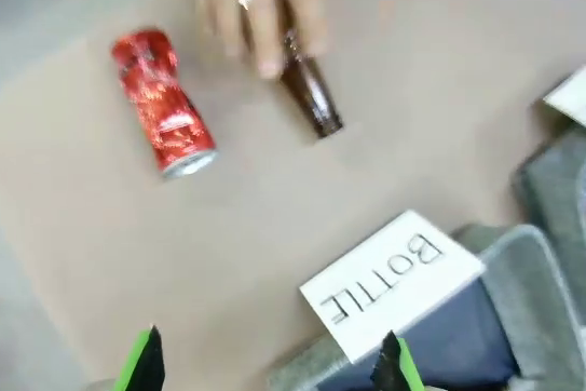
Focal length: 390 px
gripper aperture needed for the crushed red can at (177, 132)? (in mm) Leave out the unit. 41
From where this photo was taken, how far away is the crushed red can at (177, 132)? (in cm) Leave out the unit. 29.7
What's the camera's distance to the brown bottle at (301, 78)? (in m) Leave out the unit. 0.303
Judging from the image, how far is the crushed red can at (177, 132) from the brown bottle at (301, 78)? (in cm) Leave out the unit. 11.3
